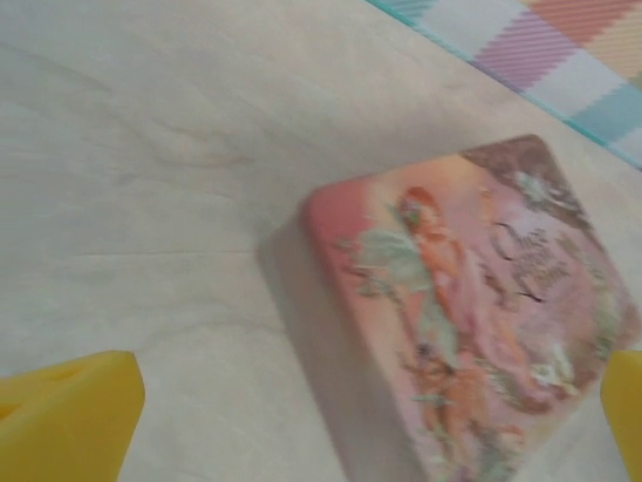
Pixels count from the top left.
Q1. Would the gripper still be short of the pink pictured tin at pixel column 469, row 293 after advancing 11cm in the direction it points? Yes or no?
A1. yes

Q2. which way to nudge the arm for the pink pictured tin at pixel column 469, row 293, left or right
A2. right

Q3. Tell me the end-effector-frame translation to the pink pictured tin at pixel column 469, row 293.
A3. 5.9cm right; 9.6cm down; 15.3cm forward

